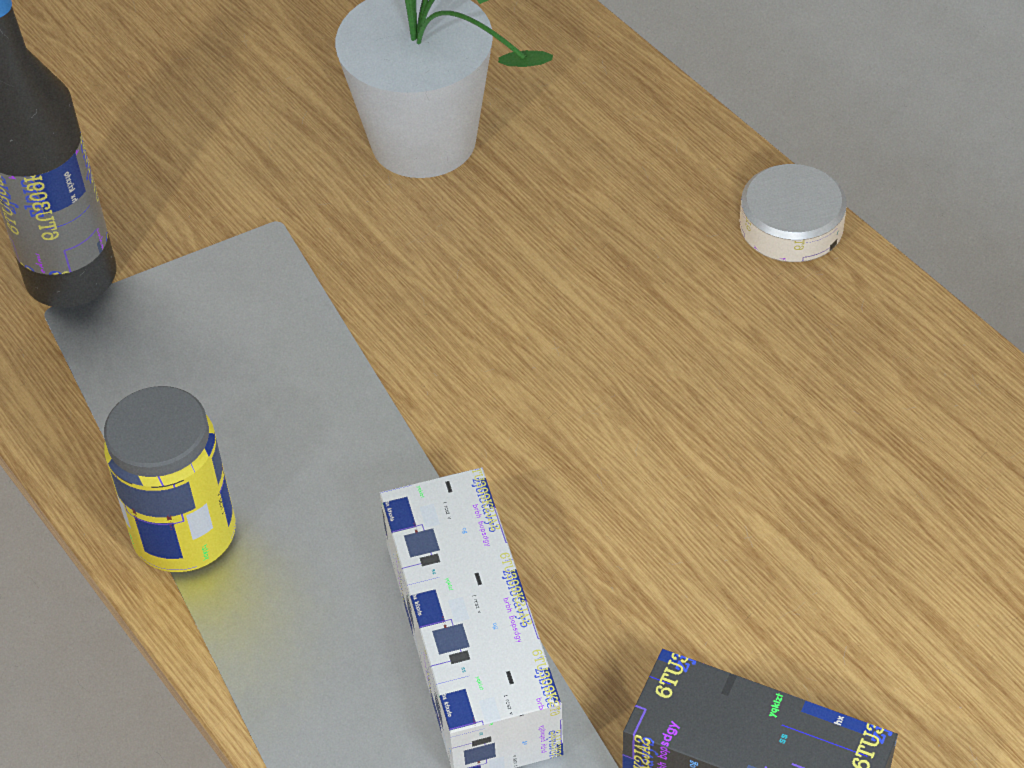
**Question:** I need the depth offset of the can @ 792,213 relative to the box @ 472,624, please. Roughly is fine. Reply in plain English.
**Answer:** The can @ 792,213 is more remote from the camera than the box @ 472,624 by 0.3 m.

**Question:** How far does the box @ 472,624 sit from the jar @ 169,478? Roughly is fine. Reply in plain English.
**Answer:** The distance of the jar @ 169,478 from the box @ 472,624 is about 0.2 m.

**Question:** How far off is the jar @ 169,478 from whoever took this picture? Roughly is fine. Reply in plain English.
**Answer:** The camera depth at the jar @ 169,478 is 1.4 m.

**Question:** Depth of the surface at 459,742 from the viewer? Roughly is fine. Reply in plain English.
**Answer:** The photo places the surface at 459,742 at a depth of 1.4 m.

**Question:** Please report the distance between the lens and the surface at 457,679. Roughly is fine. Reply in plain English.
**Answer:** The surface at 457,679 has a depth from the camera of 1.4 m.

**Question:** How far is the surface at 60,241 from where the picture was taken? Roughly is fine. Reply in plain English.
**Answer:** The distance from the camera to the surface at 60,241 is 1.6 m.

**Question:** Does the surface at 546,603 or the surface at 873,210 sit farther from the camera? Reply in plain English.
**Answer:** Ranking the surface at 546,603 and the surface at 873,210 by depth, the farther comes out as the surface at 873,210.

